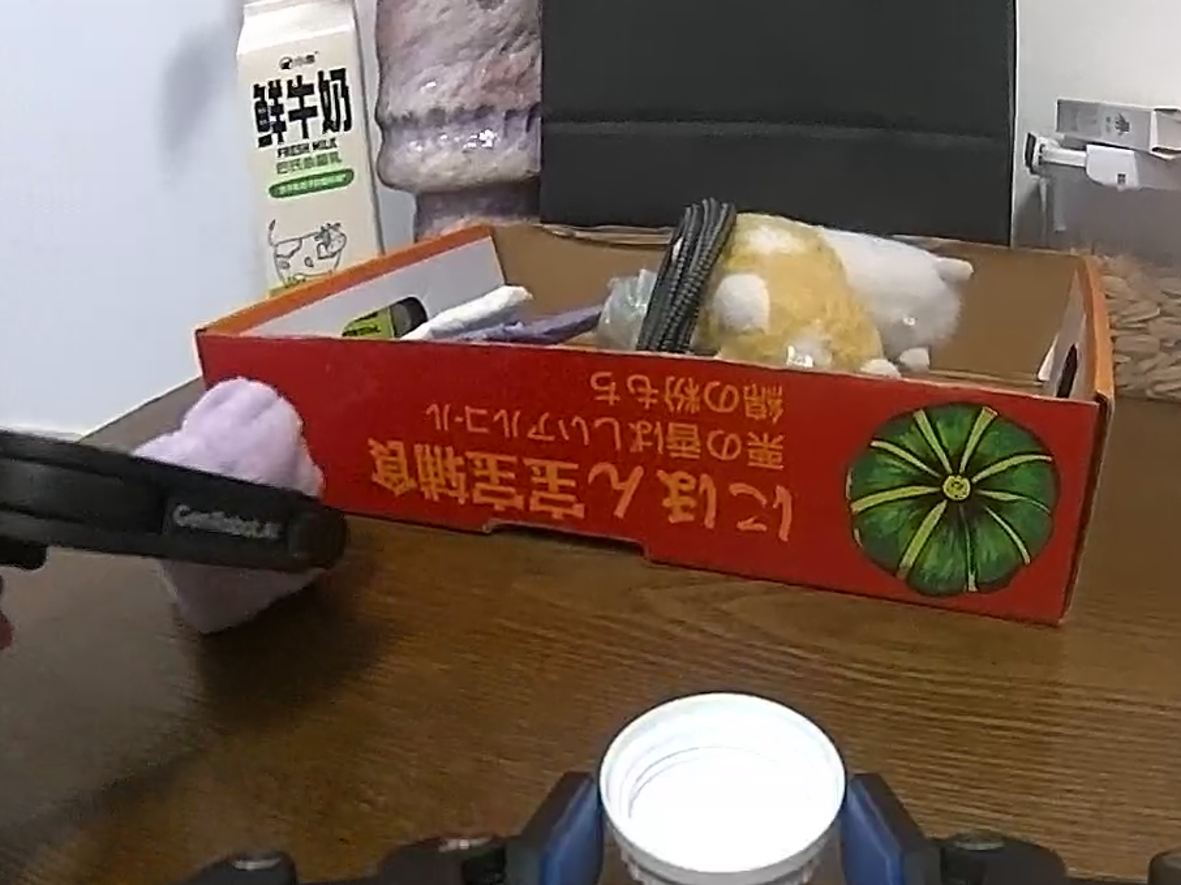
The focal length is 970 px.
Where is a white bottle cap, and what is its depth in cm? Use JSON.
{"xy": [722, 791], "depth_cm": 14.4}
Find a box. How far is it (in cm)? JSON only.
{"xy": [948, 485], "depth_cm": 25.9}
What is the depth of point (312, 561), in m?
0.206
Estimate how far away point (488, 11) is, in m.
0.458
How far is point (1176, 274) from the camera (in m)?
0.418
